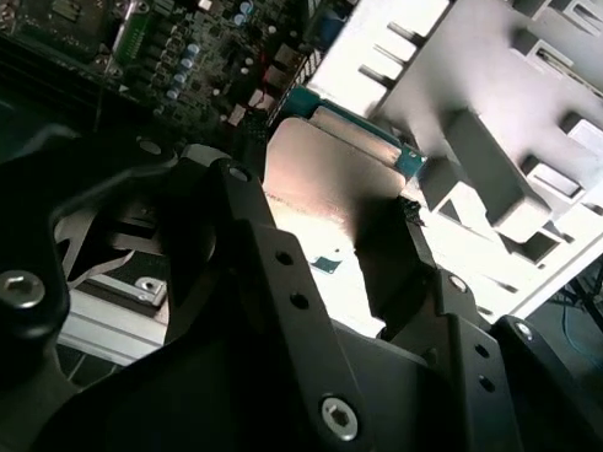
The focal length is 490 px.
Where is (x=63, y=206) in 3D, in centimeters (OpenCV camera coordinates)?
(-3.9, -0.3, 7.9)

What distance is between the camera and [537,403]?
0.330 ft

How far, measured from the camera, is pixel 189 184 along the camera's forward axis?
0.110 metres

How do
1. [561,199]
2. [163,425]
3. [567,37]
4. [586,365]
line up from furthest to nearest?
[586,365] → [561,199] → [567,37] → [163,425]

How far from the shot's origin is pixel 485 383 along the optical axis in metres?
0.088

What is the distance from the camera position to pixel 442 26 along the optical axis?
1.209ft

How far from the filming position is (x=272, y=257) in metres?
0.085

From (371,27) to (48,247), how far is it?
7.05 inches

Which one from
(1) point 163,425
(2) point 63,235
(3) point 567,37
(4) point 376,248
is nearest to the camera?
(1) point 163,425

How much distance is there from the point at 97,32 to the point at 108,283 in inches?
7.38

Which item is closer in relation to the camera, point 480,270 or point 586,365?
point 480,270

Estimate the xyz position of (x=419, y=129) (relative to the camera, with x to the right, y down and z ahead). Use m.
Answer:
(0.101, -0.083, 0.418)

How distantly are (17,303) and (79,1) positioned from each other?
34.4 cm

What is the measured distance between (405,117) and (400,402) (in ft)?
1.181

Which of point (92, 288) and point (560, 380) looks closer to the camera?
point (560, 380)

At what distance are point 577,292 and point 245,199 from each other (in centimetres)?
137.3

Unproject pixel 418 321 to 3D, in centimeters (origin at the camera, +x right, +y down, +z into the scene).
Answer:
(2.7, 2.2, 11.2)

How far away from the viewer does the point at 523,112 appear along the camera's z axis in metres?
0.410

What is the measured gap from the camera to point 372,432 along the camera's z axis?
6.5cm

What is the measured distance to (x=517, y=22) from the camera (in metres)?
0.367

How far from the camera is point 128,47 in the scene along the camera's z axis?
1.167ft

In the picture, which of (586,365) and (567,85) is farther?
(586,365)

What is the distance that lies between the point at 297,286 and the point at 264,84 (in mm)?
298
